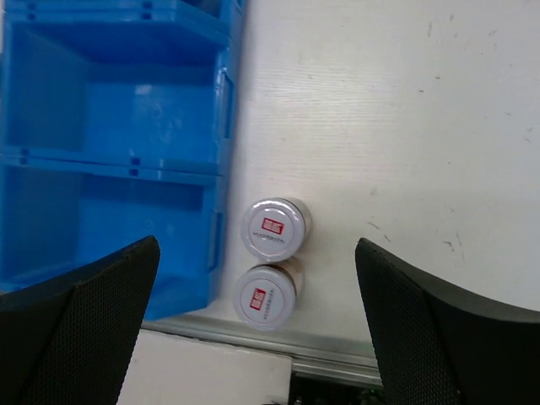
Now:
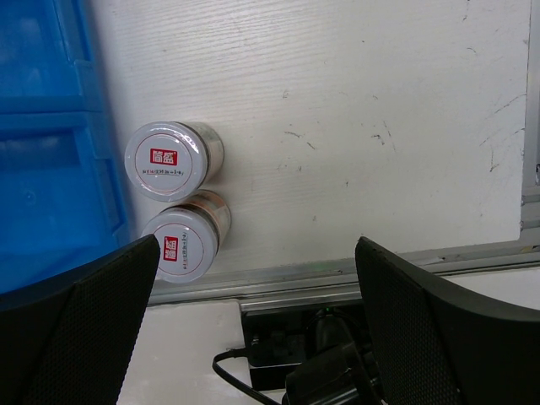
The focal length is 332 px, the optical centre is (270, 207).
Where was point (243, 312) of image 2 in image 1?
[293, 371]
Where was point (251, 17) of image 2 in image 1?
[357, 127]
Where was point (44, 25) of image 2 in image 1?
[201, 107]
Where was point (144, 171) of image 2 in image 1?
[254, 233]
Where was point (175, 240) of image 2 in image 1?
[263, 293]
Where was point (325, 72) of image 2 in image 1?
[411, 181]
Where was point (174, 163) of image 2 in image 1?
[279, 232]
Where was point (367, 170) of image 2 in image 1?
[434, 270]
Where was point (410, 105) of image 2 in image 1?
[483, 223]
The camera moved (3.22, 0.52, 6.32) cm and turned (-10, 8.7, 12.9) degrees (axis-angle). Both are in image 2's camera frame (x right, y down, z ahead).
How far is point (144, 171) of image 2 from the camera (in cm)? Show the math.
In image 1: (254, 233)
Lens distortion: small
Without the rotation = (254, 233) rotated by (10, -8.7, -12.9) degrees = (203, 184)
Parallax in x = 203 − 144 = 59 px
Pixels from centre = 203 − 270 = -67 px
Depth = (focal length × move right − pixels from centre × move ahead) ÷ parallax = (332 × 3.22 − (-67) × 6.32) ÷ 59 = (1069.04 − (-423.44)) ÷ 59 = 1492.48 ÷ 59 = 25.3 cm
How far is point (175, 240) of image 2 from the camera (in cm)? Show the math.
In image 1: (263, 293)
Lens distortion: small
Without the rotation = (263, 293) rotated by (10, -8.7, -12.9) degrees = (226, 239)
Parallax in x = 226 − 175 = 51 px
Pixels from centre = 226 − 270 = -44 px
Depth = (focal length × move right − pixels from centre × move ahead) ÷ parallax = (332 × 3.22 − (-44) × 6.32) ÷ 51 = (1069.04 − (-278.08)) ÷ 51 = 1347.12 ÷ 51 = 26.4 cm
